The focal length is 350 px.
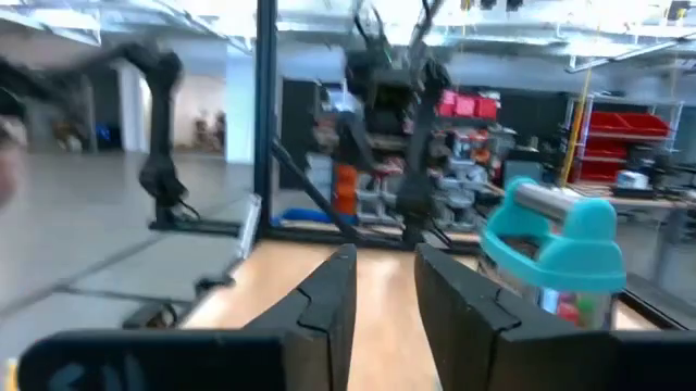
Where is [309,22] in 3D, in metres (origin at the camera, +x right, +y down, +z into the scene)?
(-0.510, -2.233, 4.454)

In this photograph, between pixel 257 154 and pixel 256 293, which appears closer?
pixel 256 293

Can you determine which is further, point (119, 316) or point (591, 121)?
point (591, 121)

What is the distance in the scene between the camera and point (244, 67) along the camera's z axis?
497.3cm

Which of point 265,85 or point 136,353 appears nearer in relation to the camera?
point 136,353

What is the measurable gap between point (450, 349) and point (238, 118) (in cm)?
541.3

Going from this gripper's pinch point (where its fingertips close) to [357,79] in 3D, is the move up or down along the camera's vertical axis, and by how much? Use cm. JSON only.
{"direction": "up", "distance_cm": 17.3}

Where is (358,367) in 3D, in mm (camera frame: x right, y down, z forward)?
(11, 204, 421)

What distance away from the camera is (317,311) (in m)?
0.064

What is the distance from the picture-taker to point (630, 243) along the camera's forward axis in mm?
3660

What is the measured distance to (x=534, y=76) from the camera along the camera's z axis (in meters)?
4.639

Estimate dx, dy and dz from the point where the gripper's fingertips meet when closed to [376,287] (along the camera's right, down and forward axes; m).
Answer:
(0.039, 0.144, 0.529)

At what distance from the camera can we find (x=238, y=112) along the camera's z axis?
5090 mm

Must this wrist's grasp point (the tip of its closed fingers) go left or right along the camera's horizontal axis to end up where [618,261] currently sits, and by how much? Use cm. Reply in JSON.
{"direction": "right", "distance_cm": 18.7}

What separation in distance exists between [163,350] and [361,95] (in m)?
0.455

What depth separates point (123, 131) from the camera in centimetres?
518.3

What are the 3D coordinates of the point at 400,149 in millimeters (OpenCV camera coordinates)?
(64, -60, 439)

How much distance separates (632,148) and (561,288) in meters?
5.143

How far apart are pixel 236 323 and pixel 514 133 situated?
489.7 centimetres

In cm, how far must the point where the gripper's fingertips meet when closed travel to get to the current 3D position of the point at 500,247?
23.3

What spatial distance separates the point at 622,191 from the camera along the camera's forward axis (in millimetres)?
2342

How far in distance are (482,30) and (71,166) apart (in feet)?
20.539

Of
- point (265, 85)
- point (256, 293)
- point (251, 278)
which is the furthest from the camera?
point (265, 85)

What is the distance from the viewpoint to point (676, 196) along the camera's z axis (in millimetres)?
2307

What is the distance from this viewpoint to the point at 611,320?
0.278 m

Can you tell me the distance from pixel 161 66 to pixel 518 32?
15.820ft

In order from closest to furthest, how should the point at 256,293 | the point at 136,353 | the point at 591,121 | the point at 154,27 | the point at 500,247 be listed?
the point at 136,353 → the point at 500,247 → the point at 256,293 → the point at 591,121 → the point at 154,27
